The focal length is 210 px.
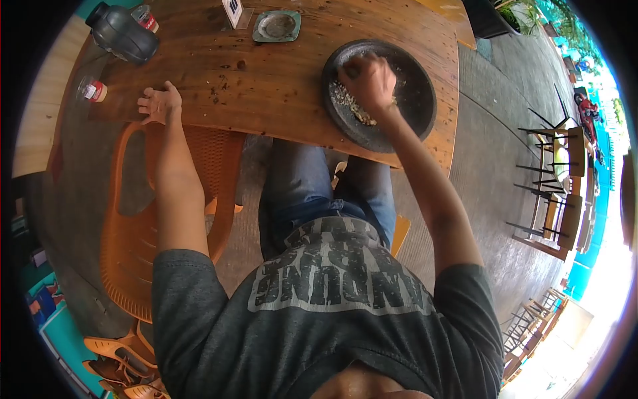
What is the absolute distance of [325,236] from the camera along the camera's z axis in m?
0.347

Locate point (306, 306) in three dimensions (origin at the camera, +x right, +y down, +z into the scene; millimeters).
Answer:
(-17, 104, 182)

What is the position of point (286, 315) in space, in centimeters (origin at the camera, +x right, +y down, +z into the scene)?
(-3.4, 10.5, 16.4)

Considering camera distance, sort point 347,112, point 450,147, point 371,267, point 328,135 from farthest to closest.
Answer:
1. point 450,147
2. point 328,135
3. point 347,112
4. point 371,267

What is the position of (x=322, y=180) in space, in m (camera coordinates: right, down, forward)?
(-0.003, -0.049, 0.501)

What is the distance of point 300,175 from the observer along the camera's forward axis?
18.87 inches

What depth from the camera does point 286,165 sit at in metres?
0.491

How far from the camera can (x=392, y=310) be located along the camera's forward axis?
176 mm

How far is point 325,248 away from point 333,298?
74 millimetres

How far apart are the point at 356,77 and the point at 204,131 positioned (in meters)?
0.587

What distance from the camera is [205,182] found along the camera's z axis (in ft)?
2.220

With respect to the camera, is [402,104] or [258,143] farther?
[258,143]

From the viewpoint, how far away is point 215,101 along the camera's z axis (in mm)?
352

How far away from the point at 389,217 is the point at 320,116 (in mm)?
318

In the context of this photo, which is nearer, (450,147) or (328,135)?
(328,135)

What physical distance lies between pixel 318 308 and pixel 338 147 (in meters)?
0.314

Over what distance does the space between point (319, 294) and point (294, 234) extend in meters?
0.224

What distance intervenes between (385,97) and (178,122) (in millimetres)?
372

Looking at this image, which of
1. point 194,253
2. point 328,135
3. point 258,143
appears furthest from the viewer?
point 258,143

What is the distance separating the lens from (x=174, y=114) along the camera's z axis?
0.948 ft

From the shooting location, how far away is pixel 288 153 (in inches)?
19.94

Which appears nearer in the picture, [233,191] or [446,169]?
[446,169]

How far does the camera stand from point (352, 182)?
559 mm
